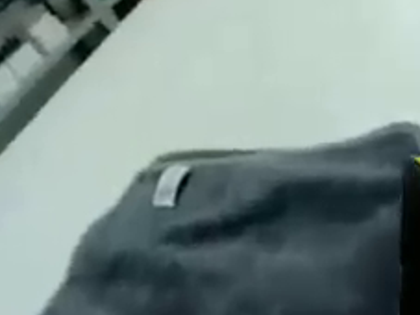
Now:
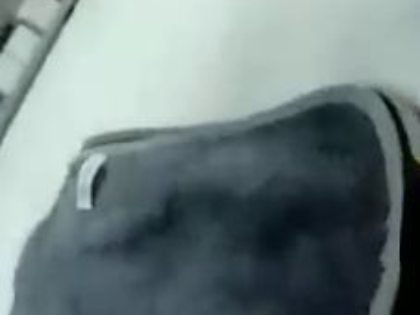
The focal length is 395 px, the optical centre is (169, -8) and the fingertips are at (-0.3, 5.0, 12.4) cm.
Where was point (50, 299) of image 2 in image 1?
[107, 281]
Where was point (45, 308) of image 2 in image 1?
[98, 289]
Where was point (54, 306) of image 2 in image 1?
[109, 288]
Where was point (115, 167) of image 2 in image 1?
[199, 176]
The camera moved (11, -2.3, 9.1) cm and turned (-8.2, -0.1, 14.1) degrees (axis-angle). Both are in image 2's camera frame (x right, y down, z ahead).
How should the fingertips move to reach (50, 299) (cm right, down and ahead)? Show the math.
In image 1: (107, 281)
Lens distortion: too large to triangulate
Estimated depth ≈ 23.1 cm
Right of the camera ≈ -9.4 cm
Down from the camera ≈ 24.2 cm
Offset = (right, down, depth) - fingertips = (-9.4, 24.2, 23.1) - (-0.3, 5.0, 12.4) = (-9.1, 19.2, 10.7) cm
Between the fingers? no
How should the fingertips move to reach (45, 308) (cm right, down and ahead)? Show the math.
In image 1: (98, 289)
Lens distortion: too large to triangulate
Estimated depth ≈ 22.9 cm
Right of the camera ≈ -10.0 cm
Down from the camera ≈ 25.3 cm
Offset = (right, down, depth) - fingertips = (-10.0, 25.3, 22.9) - (-0.3, 5.0, 12.4) = (-9.7, 20.3, 10.5) cm
Between the fingers? no
